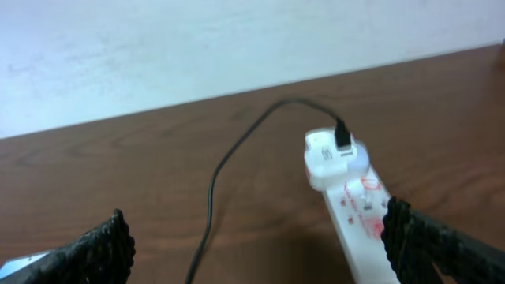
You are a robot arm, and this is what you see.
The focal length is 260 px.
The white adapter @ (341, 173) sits 21 centimeters from the gripper's fingertips.
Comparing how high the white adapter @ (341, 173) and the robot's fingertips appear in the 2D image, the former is higher.
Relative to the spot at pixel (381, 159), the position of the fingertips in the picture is lower.
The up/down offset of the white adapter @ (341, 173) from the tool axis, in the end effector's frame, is 8 centimeters down.
